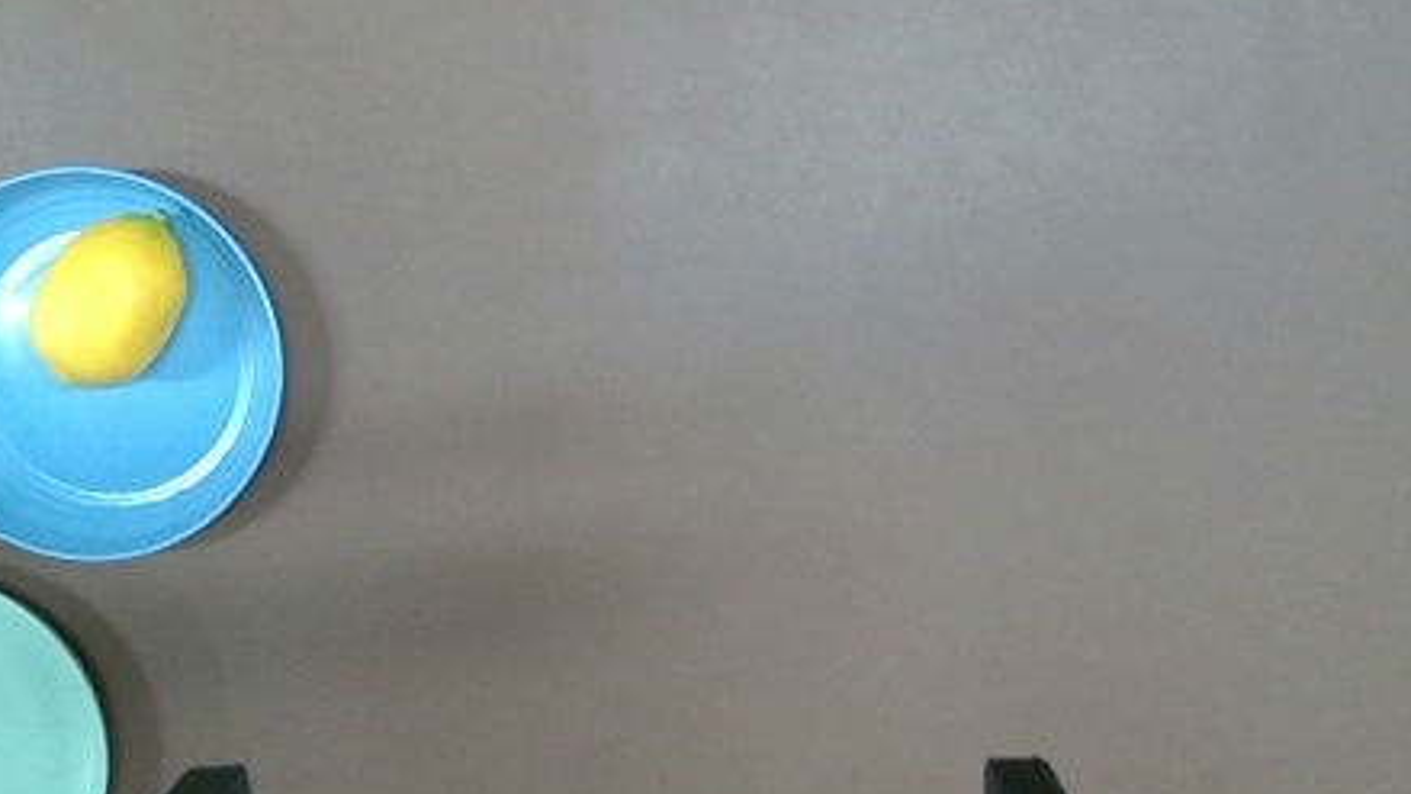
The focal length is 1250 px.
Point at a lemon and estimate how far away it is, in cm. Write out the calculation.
Location: (110, 300)
Opposite edges: (49, 363), (174, 238)
Size in pixels = √((174 - 49)² + (363 - 238)²) = 177 px
Physical size ≈ 8.1 cm
Depth = focal length · physical size / size in pixels = 1250 · 8.1 / 177 = 57.2 cm
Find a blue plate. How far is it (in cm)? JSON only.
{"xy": [152, 435], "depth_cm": 63.6}
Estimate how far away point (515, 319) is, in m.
0.643
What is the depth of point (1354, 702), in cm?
65.2
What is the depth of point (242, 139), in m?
0.639
